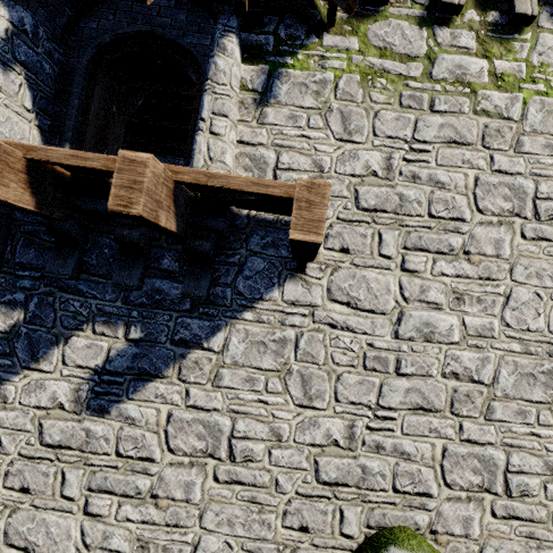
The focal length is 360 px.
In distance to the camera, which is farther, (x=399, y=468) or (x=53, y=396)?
(x=53, y=396)

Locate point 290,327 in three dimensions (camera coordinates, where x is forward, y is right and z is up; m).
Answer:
(4.75, 0.19, -0.66)

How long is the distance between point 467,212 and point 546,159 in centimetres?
134

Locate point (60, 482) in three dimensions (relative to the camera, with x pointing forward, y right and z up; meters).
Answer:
(4.83, -2.68, -2.57)

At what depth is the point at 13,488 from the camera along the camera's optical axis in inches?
192

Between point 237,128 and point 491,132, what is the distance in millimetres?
3455

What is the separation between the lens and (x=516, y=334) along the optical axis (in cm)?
456

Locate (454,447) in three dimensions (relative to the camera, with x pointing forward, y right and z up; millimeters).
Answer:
(4540, 2288, -2185)

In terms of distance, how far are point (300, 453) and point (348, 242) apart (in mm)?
2780

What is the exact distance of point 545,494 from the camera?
444 cm

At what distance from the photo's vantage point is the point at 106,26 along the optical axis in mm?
6236

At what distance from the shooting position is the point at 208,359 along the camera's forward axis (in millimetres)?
4799

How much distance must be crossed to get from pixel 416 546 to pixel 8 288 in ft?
19.7

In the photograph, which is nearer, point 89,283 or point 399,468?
point 399,468

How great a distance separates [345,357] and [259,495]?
204cm

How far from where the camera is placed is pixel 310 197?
3.02m

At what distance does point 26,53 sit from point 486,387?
314 inches

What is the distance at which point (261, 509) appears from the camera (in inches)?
183

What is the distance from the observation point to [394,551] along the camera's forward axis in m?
4.21

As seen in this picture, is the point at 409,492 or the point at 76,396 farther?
the point at 76,396

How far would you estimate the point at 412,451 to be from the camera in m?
4.57
